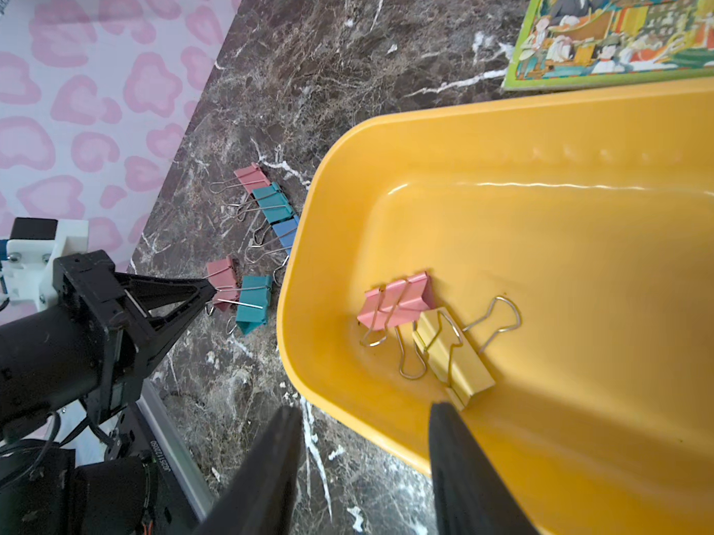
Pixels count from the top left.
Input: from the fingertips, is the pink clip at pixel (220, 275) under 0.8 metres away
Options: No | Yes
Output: Yes
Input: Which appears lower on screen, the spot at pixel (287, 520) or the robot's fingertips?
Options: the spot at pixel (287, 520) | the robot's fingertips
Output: the spot at pixel (287, 520)
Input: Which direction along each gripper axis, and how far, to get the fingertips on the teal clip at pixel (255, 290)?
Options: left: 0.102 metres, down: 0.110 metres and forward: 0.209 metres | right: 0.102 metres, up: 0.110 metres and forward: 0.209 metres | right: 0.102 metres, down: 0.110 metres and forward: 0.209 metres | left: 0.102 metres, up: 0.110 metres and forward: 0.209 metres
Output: left: 0.102 metres, down: 0.110 metres and forward: 0.209 metres
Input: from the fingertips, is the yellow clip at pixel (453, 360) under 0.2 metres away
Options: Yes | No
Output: Yes
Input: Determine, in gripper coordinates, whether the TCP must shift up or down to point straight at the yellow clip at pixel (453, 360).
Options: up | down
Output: down
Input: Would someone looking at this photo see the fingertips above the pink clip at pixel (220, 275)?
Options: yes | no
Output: no
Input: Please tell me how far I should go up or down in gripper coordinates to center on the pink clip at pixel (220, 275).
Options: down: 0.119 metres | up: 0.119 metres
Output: down: 0.119 metres
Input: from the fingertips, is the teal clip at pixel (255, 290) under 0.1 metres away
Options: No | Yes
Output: No
